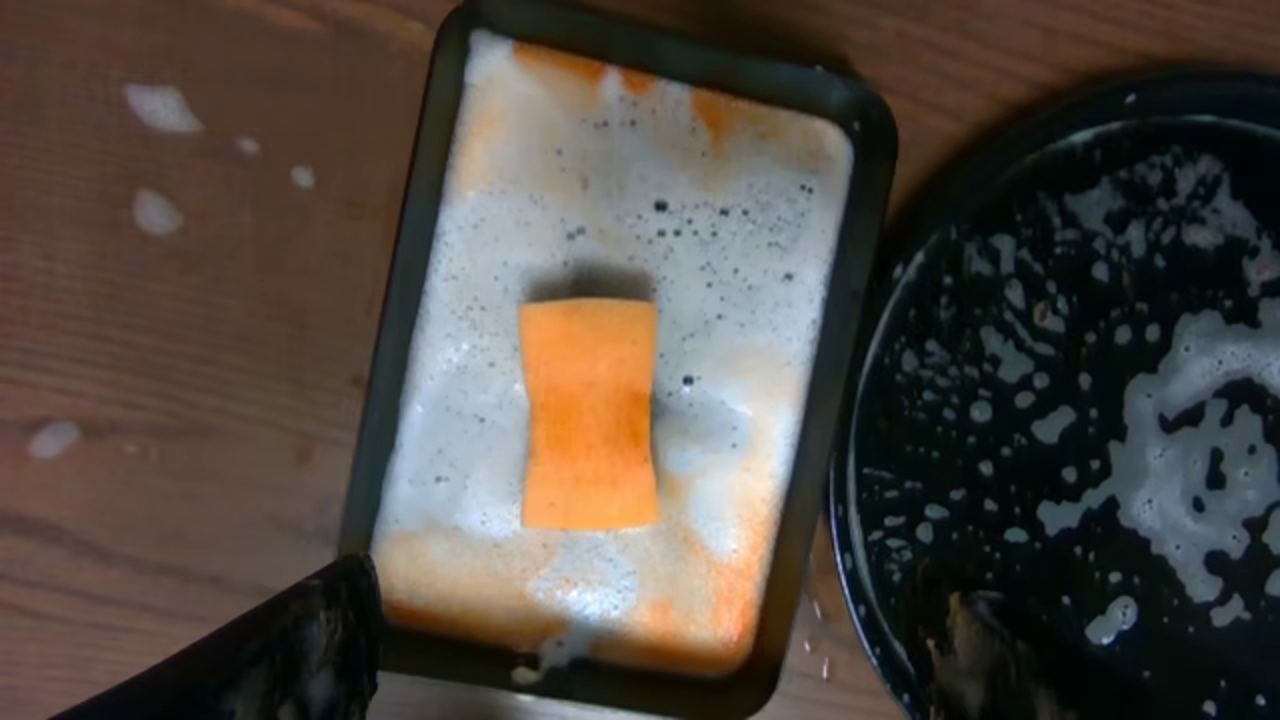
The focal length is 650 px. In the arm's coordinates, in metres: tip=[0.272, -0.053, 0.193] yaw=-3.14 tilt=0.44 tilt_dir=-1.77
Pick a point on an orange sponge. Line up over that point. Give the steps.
Orange sponge: pixel (591, 413)
Going straight down, the gripper lands at: (602, 431)
Error right in the picture: about -0.004 m
Error up in the picture: about 0.008 m
Picture right, in the arm's axes = (cos(yaw), sin(yaw)) = (cos(-3.14), sin(-3.14)) = (-1.000, -0.002)
Picture up, in the arm's axes = (-sin(yaw), cos(yaw)) = (0.002, -1.000)
Move = error right * picture right + error up * picture up = -0.004 * (-1.000, -0.002) + 0.008 * (0.002, -1.000) = (0.004, -0.008) m
New position = tip + move = (0.272, -0.053) + (0.004, -0.008) = (0.276, -0.061) m
Distance to move = sqrt(0.004^2 + (-0.008)^2) = 0.009 m
Lined up already (within 0.02 m)? 0.009 < 0.02, so yes
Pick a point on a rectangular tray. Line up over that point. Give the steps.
Rectangular tray: pixel (411, 361)
Going straight down, the gripper lands at: (602, 431)
Error right in the picture: about -0.081 m
Error up in the picture: about 0.027 m
Picture right, in the arm's axes = (cos(yaw), sin(yaw)) = (cos(-3.14), sin(-3.14)) = (-1.000, -0.002)
Picture up, in the arm's axes = (-sin(yaw), cos(yaw)) = (0.002, -1.000)
Move = error right * picture right + error up * picture up = -0.081 * (-1.000, -0.002) + 0.027 * (0.002, -1.000) = (0.081, -0.027) m
New position = tip + move = (0.272, -0.053) + (0.081, -0.027) = (0.353, -0.080) m
Distance to move = sqrt(0.081^2 + (-0.027)^2) = 0.085 m
Lined up already (within 0.02 m)? 0.085 >= 0.02, so no
